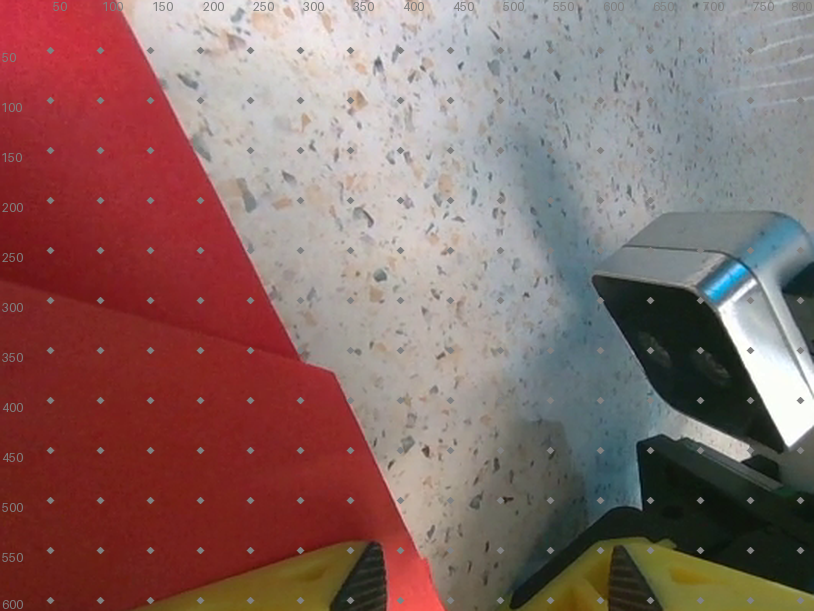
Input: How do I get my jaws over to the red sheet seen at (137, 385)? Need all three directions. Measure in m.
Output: Left: 0.042 m / up: 0.038 m / back: 0.008 m.
